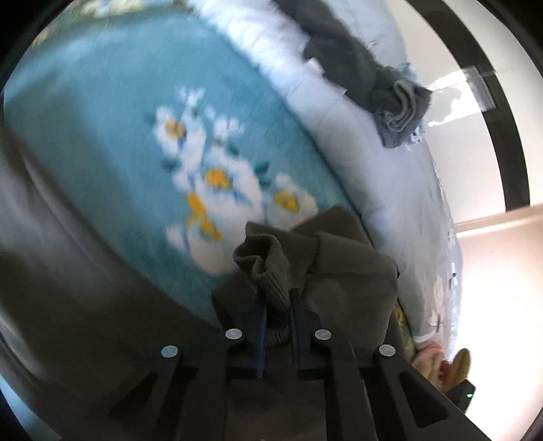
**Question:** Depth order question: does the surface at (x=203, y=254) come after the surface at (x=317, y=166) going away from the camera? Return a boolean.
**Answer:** false

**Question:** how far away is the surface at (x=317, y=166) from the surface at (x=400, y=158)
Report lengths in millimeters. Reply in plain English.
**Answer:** The estimated distance from the surface at (x=317, y=166) to the surface at (x=400, y=158) is 277 millimeters.

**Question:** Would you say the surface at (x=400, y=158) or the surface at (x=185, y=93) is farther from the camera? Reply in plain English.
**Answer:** Given the surface at (x=400, y=158) and the surface at (x=185, y=93), the farther one from the lens is the surface at (x=400, y=158).

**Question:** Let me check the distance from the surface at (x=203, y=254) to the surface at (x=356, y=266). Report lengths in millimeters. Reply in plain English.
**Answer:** The estimated distance from the surface at (x=356, y=266) to the surface at (x=203, y=254) is 130 millimeters.

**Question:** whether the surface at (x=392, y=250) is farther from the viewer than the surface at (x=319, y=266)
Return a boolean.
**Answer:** true

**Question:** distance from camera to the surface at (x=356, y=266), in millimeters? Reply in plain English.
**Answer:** Measured from the camera, the surface at (x=356, y=266) is 171 millimeters away.

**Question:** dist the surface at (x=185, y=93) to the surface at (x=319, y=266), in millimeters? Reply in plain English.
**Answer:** The surface at (x=319, y=266) lies at a distance from the surface at (x=185, y=93) of about 217 millimeters.

